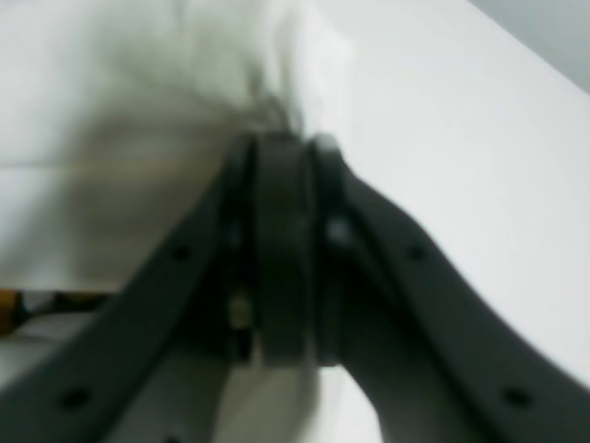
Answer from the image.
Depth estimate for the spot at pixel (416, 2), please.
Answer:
517 millimeters.
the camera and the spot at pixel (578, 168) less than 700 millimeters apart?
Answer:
Yes.
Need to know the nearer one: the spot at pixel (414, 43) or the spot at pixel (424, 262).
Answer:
The spot at pixel (424, 262).
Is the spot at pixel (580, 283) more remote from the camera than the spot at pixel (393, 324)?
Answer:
Yes.
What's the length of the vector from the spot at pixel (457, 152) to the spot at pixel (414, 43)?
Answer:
112 millimeters.
